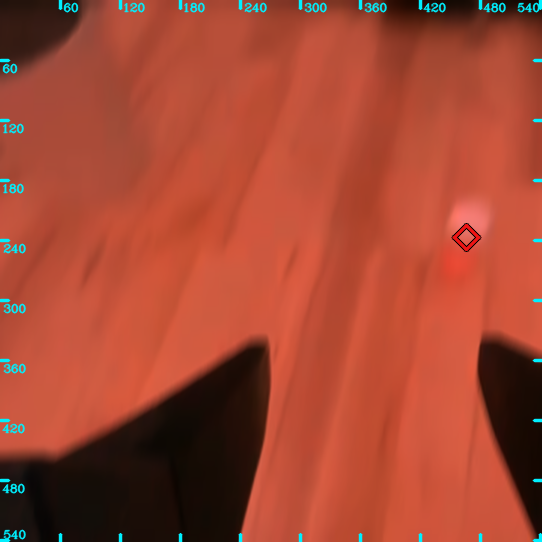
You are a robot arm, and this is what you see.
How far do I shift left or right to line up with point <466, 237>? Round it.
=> Right 3 in.
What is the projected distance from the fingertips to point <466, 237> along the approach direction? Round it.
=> 9 in.
